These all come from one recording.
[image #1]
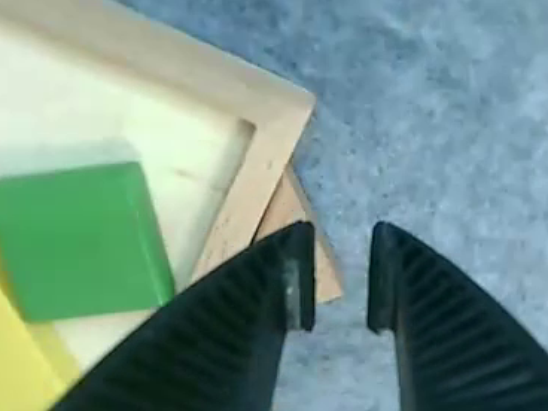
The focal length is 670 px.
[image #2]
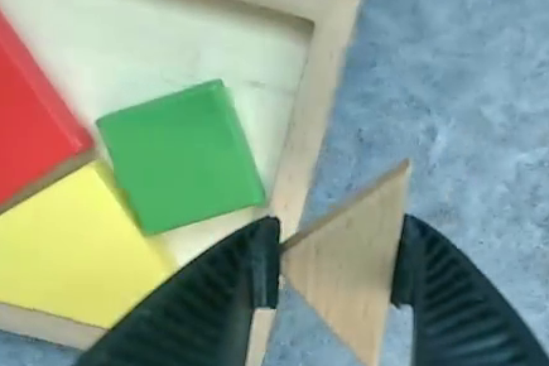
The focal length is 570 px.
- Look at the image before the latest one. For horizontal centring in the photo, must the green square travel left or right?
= right
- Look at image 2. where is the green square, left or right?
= left
